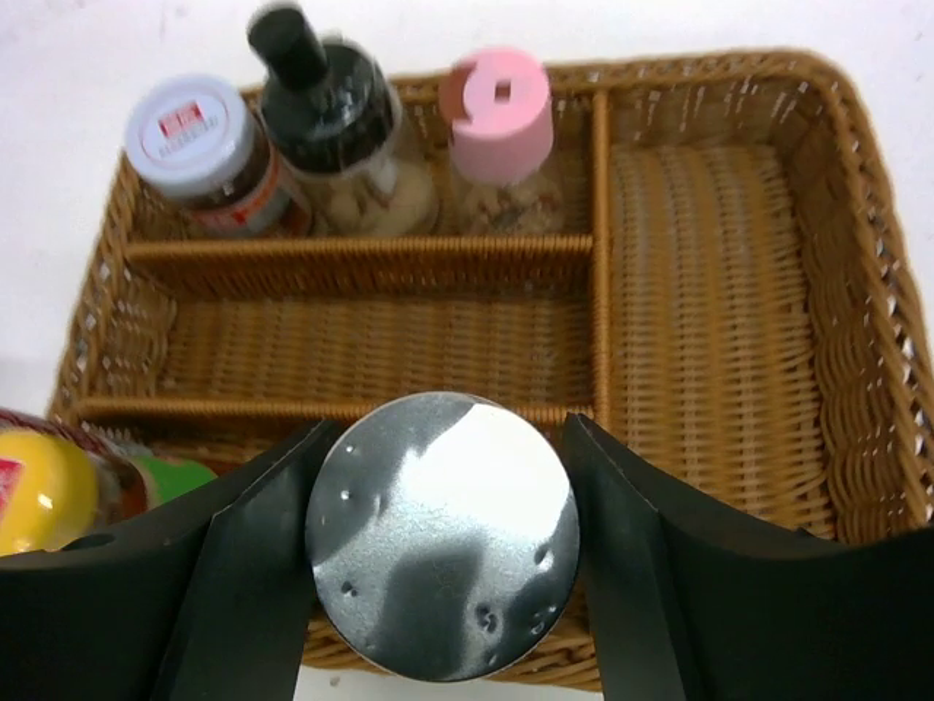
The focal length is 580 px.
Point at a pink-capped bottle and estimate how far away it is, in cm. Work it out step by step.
Location: (493, 95)
Edges: (449, 150), (554, 136)
Apparent span = sqrt((554 - 449)**2 + (150 - 136)**2) = 106 px
True span ~ 4.6 cm
Depth = focal length * true span / apparent span = 580 * 4.6 / 106 = 25.2 cm
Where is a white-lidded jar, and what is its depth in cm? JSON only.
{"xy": [199, 146], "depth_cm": 26.9}
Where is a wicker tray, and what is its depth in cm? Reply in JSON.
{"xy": [721, 307], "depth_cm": 30.5}
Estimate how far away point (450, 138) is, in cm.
24.8
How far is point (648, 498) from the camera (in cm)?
8.8
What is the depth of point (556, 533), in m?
0.11
